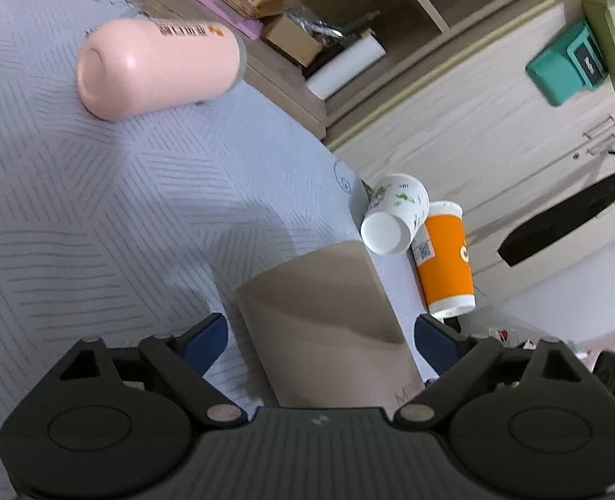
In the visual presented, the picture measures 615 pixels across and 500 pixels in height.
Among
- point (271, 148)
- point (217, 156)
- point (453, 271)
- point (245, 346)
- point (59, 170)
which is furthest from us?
point (453, 271)

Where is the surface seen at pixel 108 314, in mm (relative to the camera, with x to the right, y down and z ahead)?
(-88, 29, 124)

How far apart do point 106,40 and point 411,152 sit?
60.8cm

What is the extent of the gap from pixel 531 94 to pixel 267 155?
1.866 feet

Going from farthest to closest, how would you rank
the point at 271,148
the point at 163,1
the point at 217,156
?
the point at 163,1 > the point at 271,148 > the point at 217,156

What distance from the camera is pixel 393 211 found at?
30.6cm

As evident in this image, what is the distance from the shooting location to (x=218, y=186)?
0.210 m

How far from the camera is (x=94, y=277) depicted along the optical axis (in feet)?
0.411

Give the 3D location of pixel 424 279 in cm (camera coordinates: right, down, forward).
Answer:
(14.5, 3.7, 39.0)

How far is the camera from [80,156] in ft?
0.454

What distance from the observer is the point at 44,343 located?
0.095 metres

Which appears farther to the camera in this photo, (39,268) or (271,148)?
(271,148)

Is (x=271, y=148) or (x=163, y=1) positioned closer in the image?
(x=271, y=148)

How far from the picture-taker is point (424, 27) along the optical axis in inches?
20.08

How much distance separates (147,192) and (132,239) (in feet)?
0.103

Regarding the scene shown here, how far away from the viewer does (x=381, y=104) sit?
56.2 centimetres

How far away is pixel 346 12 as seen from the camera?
656mm

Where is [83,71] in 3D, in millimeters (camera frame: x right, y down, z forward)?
(-124, -95, 128)

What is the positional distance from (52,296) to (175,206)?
0.091 meters

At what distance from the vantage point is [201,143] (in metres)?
0.215

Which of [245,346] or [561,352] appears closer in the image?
[561,352]

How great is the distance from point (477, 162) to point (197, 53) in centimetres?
65.4

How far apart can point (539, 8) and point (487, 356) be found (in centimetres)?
63.3
